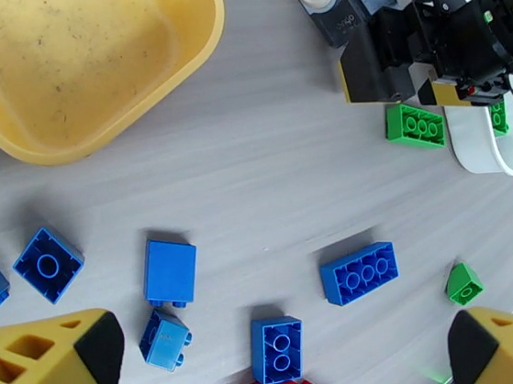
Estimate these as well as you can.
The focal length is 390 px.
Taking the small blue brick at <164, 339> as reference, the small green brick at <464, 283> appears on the right side in the photo.
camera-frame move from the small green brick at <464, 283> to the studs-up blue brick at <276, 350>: 195mm to the left, 6mm down and 97mm back
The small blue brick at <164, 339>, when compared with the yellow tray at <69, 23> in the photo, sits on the right.
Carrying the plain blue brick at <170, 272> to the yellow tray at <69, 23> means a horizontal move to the left in the frame.
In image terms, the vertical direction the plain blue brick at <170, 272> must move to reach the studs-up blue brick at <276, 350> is down.
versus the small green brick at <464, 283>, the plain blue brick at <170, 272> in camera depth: closer
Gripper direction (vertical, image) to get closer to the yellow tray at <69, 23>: up.
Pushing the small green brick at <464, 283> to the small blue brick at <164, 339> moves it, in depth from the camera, closer
